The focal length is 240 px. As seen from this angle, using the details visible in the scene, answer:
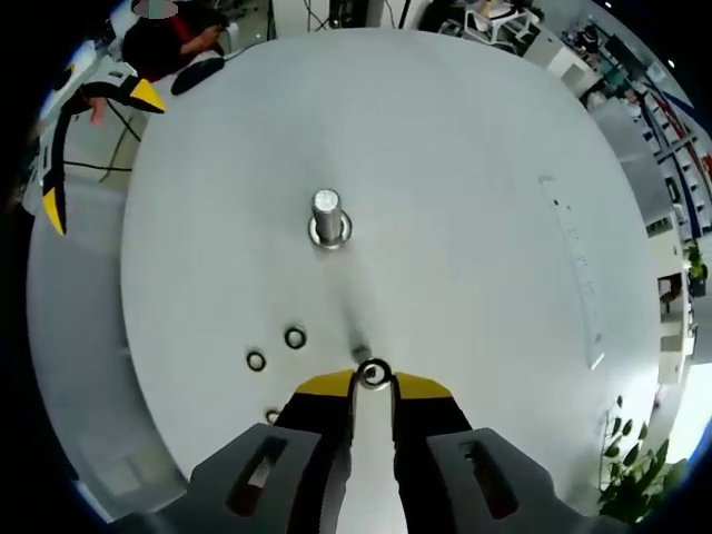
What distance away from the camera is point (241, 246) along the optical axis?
0.643 ft

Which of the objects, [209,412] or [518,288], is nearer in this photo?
[209,412]

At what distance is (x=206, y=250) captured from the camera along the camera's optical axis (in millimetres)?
192

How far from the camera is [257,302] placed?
189mm

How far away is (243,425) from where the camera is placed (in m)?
0.167

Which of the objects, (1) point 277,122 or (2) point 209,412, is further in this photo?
(1) point 277,122

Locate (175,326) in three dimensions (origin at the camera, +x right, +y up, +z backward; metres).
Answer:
(-0.189, -0.054, -0.176)

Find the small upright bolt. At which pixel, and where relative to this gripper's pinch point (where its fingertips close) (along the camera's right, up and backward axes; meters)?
(375, 373), offset (0.002, 0.007, 0.005)

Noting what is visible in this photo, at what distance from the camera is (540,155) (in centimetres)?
25.9

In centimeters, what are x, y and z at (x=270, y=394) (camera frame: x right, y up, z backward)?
(-8.2, -10.7, -17.6)

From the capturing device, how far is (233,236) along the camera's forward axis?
0.646ft

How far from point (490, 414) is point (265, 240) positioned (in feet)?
0.927

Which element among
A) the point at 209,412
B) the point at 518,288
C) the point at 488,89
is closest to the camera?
the point at 209,412

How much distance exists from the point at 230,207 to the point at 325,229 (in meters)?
0.115

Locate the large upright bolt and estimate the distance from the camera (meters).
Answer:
[328, 218], 0.147 meters

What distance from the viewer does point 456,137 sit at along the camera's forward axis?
0.242 metres

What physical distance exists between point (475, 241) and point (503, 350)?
116 millimetres

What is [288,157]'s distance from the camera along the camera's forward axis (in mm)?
216

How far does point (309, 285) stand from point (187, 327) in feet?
0.438
